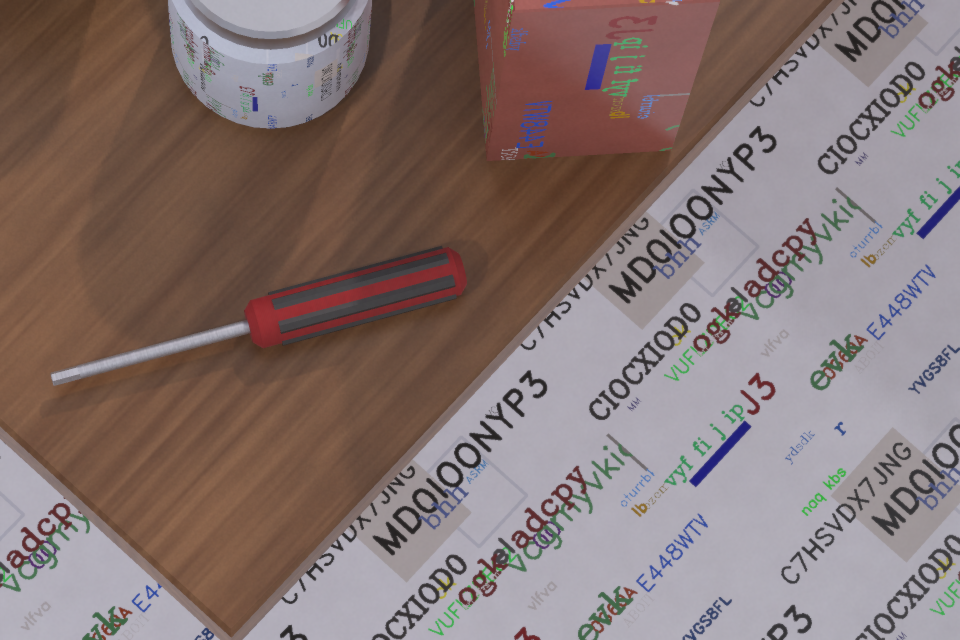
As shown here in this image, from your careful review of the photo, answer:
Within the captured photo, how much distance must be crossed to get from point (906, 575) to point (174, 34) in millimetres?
965

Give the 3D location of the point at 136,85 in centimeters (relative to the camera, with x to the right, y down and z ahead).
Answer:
(-12.6, -8.6, 141.8)

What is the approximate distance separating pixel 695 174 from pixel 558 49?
3.288 ft

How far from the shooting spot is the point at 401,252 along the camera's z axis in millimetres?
1406

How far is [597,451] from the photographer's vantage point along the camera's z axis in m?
2.25

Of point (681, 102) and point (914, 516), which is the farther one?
point (914, 516)

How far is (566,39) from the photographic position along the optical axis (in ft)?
4.24

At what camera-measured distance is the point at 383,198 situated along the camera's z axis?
141.1 centimetres

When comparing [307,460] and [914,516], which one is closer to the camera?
[307,460]

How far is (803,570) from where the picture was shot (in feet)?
7.34

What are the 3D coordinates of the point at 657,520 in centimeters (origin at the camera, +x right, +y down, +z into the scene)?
(10.3, 11.6, 224.2)

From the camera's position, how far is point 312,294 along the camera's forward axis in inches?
54.36

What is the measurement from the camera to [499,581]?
7.308ft

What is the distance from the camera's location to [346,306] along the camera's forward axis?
4.532ft

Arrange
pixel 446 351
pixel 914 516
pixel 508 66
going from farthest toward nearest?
pixel 914 516 > pixel 446 351 > pixel 508 66

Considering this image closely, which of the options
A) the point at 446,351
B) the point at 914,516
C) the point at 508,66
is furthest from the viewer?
the point at 914,516

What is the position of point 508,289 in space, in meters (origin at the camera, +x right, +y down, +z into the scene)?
(0.010, -0.011, 1.405)

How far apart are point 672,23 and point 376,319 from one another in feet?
0.58

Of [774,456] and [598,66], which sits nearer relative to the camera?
[598,66]

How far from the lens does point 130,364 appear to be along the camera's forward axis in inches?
54.32

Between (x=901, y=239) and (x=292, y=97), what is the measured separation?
96.9 cm

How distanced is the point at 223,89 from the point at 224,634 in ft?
0.64

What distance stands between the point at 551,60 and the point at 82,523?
96.9 cm
